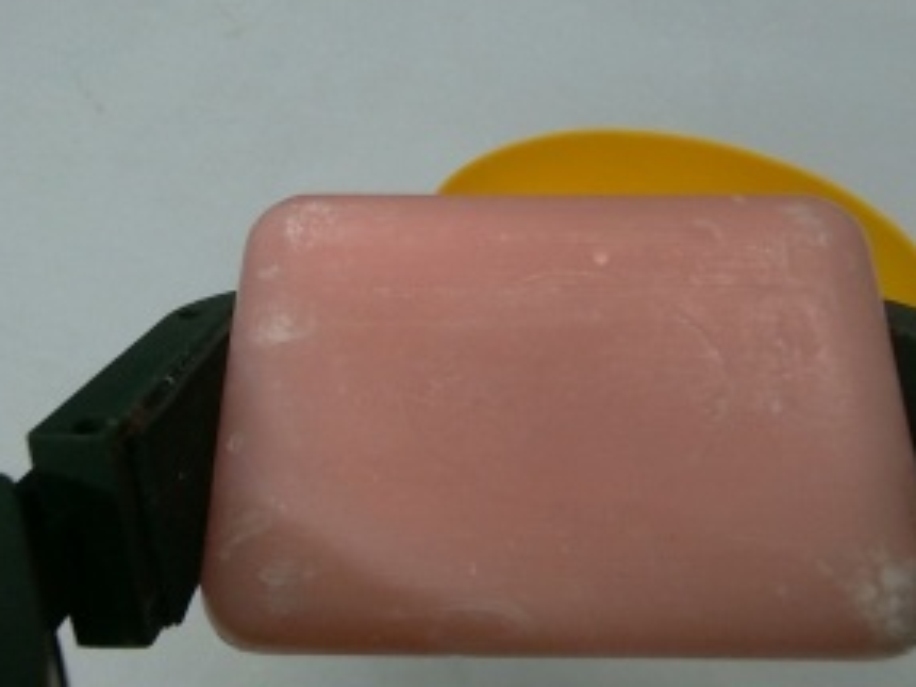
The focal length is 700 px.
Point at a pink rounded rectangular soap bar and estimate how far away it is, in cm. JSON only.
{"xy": [566, 452], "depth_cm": 7.2}
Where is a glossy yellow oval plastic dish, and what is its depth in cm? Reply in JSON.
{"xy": [579, 161], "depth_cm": 19.4}
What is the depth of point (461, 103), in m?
0.285
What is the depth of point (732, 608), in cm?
6.7
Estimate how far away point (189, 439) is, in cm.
7.3
